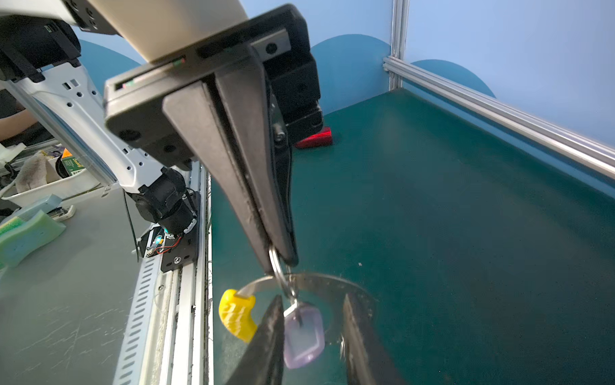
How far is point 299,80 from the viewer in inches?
4.69

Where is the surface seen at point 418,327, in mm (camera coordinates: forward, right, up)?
(328, 153, -172)

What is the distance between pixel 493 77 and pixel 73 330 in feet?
3.184

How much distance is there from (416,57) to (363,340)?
0.845 m

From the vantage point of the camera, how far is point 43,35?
270 mm

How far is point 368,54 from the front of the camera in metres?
0.742

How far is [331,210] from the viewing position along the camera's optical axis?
488mm

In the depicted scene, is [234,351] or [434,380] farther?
[234,351]

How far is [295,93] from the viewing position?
12.5 centimetres

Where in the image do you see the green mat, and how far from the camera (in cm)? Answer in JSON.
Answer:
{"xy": [458, 234], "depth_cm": 40.2}

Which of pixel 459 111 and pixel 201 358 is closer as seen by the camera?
pixel 201 358

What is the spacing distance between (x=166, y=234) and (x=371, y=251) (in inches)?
16.98

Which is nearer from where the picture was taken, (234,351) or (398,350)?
(398,350)

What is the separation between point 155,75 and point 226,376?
37.2cm

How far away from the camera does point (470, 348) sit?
0.303 metres

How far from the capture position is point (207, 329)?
1.254 feet

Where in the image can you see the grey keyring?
[304, 337]

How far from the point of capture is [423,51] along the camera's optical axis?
668 mm

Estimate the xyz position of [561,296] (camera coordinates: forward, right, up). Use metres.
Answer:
(0.318, 0.346, -0.131)
